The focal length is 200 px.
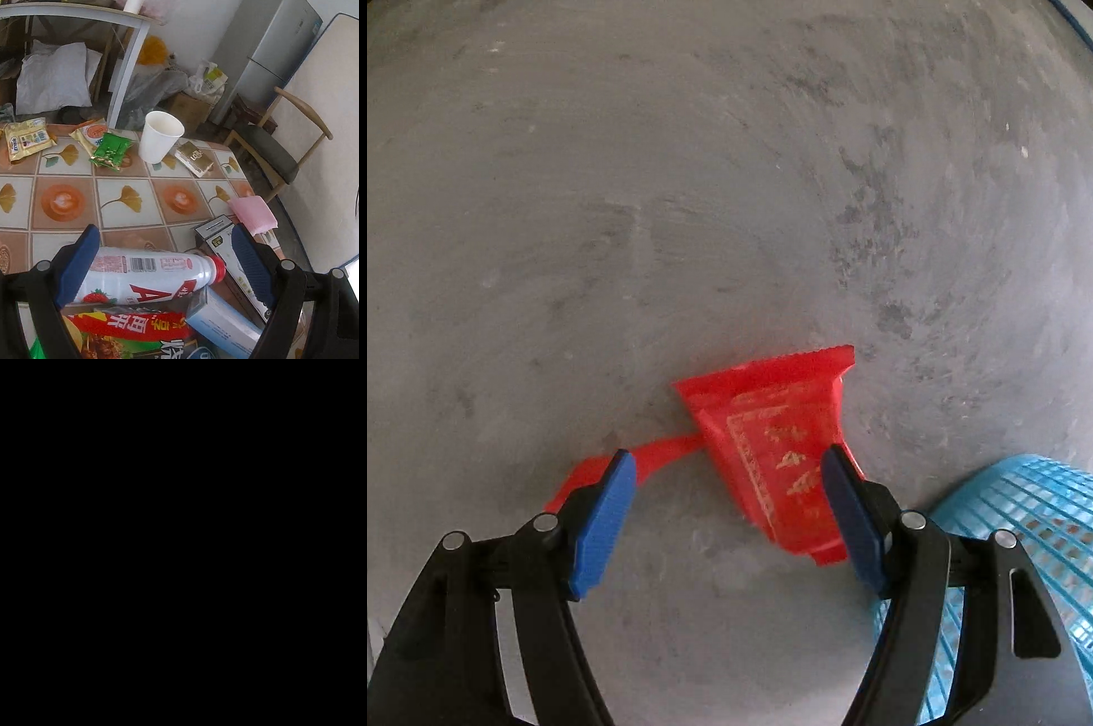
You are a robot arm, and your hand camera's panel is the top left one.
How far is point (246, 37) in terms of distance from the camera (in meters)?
1.347

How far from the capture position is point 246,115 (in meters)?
1.244

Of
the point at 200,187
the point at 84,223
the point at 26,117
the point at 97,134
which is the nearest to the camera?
the point at 84,223

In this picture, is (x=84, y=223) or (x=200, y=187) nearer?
(x=84, y=223)

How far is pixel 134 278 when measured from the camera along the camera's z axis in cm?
16.4

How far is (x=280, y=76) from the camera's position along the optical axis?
151.3 cm

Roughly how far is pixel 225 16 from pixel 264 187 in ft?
5.811

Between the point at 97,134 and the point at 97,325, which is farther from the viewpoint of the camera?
the point at 97,134

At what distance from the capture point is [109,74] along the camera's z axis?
1.278 m

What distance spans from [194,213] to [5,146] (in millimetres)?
370

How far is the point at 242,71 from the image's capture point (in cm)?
143.9

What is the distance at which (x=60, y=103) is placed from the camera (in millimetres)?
1056

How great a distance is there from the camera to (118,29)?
1.130 metres

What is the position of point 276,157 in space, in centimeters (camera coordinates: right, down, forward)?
(50.2, -10.9, 91.0)

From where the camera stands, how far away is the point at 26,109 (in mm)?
895

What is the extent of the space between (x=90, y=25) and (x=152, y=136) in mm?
1534

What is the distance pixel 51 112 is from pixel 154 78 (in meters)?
0.755

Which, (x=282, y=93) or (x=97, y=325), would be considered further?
(x=282, y=93)

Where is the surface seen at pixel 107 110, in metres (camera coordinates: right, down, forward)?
(-0.526, -0.514, 1.306)

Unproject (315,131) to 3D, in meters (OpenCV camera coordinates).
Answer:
(1.048, -0.355, 1.194)

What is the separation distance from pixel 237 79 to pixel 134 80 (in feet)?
2.896

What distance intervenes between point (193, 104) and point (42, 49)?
3.824ft

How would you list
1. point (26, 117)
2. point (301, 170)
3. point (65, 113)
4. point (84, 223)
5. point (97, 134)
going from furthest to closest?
1. point (301, 170)
2. point (65, 113)
3. point (26, 117)
4. point (97, 134)
5. point (84, 223)
